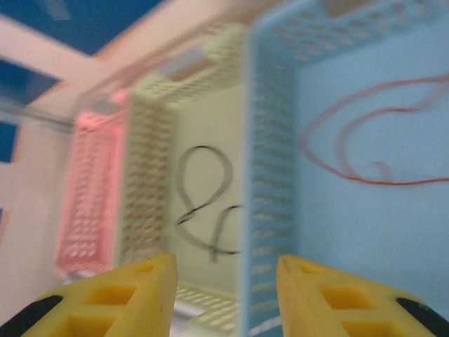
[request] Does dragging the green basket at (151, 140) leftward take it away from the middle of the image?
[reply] yes
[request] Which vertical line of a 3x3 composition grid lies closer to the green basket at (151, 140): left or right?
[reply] left
